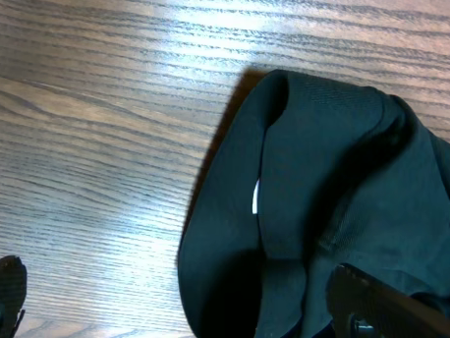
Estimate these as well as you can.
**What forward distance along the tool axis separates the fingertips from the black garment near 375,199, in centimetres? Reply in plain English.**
The black garment near 375,199 lies ahead of the gripper tips, along the gripper axis, by 9.5 cm.

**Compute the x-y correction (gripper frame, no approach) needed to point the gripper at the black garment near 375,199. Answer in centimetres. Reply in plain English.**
The sideways and vertical offset from the gripper's axis to the black garment near 375,199 is 12.2 cm right and 3.5 cm down.

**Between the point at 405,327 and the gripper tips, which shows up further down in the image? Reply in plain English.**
The point at 405,327 is further down in the image.

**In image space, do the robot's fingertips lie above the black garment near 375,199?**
No.

